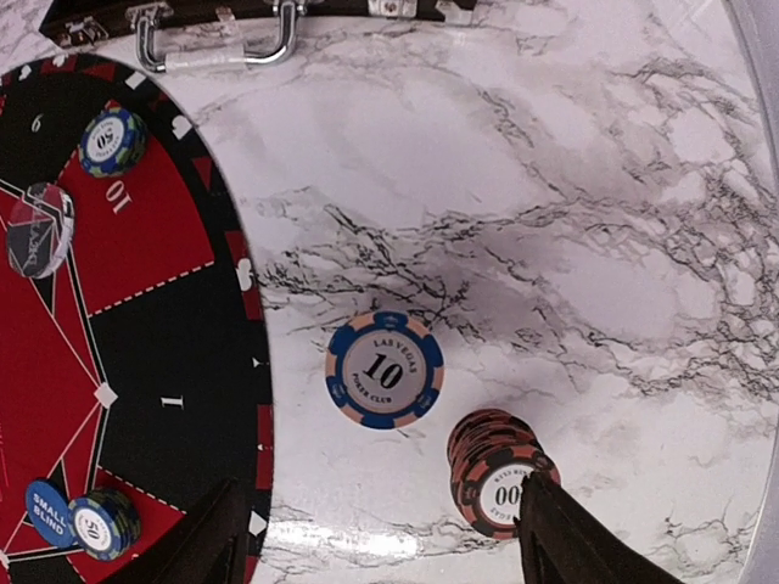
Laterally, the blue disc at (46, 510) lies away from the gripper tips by 21 cm to the left.
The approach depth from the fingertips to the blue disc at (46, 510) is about 4 cm.
